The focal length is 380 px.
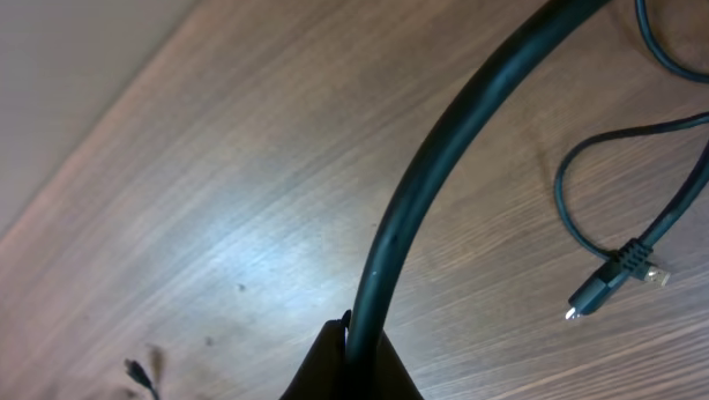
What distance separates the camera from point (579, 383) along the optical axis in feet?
1.029

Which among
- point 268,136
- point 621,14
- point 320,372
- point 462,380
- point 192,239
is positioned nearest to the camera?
point 320,372

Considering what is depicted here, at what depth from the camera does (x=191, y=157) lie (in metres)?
0.441

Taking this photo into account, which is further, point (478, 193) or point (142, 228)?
point (142, 228)

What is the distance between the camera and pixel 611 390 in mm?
305

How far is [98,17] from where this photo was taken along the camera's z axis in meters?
0.369

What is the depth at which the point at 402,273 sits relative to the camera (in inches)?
14.19

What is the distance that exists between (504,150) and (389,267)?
0.286 m

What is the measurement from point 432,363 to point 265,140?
0.928 ft

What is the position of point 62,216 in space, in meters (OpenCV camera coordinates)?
(-0.426, 0.024, 0.540)

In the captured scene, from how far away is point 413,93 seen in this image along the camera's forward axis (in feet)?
1.113

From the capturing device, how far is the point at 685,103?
269 mm

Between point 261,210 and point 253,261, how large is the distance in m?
0.060

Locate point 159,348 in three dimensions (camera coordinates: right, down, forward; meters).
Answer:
(-0.259, 0.198, 0.494)

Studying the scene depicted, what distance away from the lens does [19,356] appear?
62.0 cm

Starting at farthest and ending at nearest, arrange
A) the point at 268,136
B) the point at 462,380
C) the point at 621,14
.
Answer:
the point at 268,136, the point at 462,380, the point at 621,14

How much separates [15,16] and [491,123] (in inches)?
16.73

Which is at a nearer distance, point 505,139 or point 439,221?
point 505,139

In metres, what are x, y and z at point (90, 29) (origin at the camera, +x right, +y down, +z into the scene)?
(-0.267, -0.173, 0.376)

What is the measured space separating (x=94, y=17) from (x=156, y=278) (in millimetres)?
304

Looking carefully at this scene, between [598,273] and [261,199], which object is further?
[261,199]

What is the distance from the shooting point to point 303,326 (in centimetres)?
40.9

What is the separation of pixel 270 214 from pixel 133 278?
241 mm
